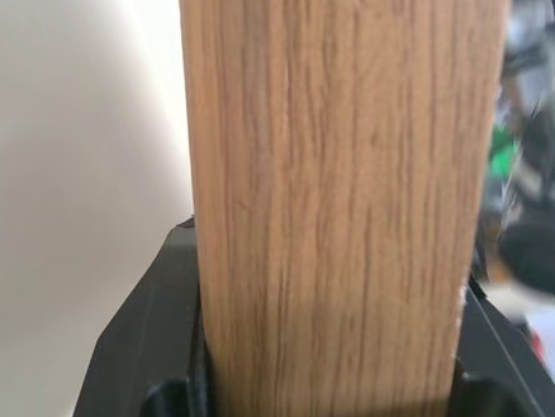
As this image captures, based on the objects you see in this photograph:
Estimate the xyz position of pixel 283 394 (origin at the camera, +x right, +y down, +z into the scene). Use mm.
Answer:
(1, 21, 58)

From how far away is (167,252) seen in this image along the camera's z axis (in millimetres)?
73

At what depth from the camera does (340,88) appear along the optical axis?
0.160ft

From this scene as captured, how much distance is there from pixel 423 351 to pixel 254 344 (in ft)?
0.062

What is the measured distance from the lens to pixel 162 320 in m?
0.062

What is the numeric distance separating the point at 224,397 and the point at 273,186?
0.089 feet

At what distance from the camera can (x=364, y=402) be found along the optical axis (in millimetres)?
59

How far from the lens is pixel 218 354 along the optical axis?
59 millimetres

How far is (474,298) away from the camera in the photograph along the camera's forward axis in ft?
0.234

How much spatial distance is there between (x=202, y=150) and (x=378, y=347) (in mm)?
29

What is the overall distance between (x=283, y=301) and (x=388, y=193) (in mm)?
16

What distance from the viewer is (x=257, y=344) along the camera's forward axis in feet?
0.183

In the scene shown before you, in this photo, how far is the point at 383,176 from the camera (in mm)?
51

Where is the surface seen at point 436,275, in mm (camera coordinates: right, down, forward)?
(17, 7, 55)

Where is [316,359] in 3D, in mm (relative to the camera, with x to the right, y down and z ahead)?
(4, 17, 56)

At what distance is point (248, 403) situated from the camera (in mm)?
59

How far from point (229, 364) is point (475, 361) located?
1.14 inches
